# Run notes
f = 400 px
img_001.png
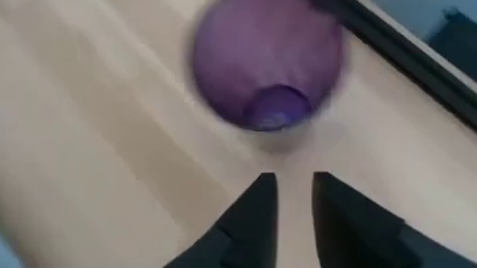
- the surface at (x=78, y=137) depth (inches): 15.8
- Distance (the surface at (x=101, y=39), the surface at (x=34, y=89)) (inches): 3.5
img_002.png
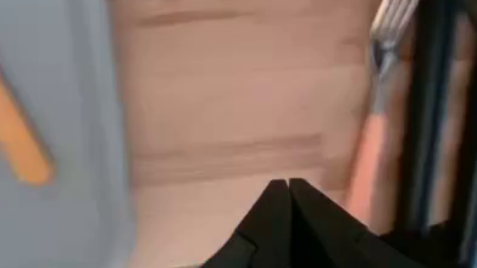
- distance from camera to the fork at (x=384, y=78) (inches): 11.4
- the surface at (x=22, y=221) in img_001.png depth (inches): 15.5
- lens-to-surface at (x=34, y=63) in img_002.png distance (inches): 8.9
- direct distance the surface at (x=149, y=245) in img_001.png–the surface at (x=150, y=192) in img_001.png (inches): 1.9
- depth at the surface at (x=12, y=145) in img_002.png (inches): 9.0
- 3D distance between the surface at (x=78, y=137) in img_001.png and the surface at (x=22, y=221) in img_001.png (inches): 3.8
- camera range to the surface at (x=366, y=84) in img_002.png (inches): 11.4
